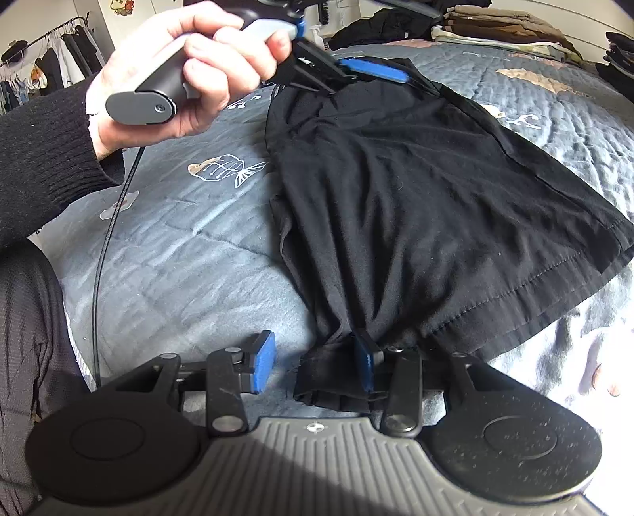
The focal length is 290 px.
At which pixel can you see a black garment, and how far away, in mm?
[428,198], 202 mm

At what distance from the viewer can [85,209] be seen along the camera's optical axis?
1.372 feet

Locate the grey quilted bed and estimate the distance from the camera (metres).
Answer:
(178, 258), 0.230 metres

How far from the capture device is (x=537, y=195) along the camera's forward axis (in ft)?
0.592

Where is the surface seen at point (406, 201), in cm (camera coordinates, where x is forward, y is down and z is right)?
(20.1, -4.7, 6.7)

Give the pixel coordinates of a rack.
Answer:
(65, 24)

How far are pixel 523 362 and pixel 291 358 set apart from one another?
0.398 feet

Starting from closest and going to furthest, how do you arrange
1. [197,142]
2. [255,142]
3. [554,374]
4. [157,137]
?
[554,374], [157,137], [255,142], [197,142]

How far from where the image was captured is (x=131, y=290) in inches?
8.52

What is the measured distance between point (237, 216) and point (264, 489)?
237mm

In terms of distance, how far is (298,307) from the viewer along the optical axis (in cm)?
16.8

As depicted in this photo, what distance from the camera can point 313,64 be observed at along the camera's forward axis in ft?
0.565

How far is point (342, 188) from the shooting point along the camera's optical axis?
0.740 feet

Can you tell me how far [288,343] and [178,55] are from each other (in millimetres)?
166

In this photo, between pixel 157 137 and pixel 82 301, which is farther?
pixel 82 301

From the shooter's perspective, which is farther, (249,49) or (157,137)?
(157,137)

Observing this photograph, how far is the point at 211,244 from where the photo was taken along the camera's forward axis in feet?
0.762

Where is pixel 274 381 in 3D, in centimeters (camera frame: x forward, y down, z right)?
(13.8, 5.6, -2.0)

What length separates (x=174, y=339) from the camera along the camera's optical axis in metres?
0.168

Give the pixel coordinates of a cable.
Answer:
(105,245)

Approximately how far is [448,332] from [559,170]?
0.204 metres
